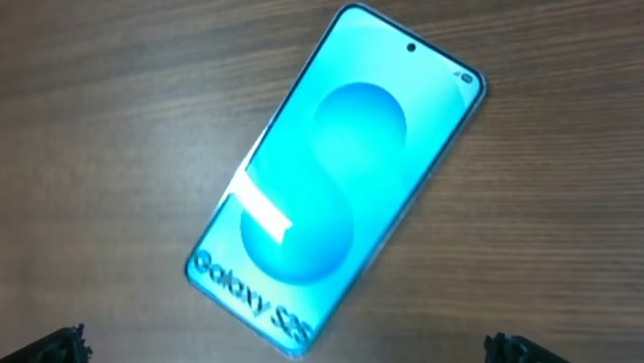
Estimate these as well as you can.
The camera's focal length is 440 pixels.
Q1. How much is the width of the phone? Give it in cm. Reply in plain English.
A1. Edge to edge, the phone spans 7.2 cm.

Q2. How long is the phone please? Give it in cm. Reply in plain English.
A2. The real-world length of the phone comes to approximately 14.8 cm.

Q3. What depth does the camera see the phone at? Give it in cm. Reply in plain English.
A3. The range from the camera to the phone is 18.6 cm.

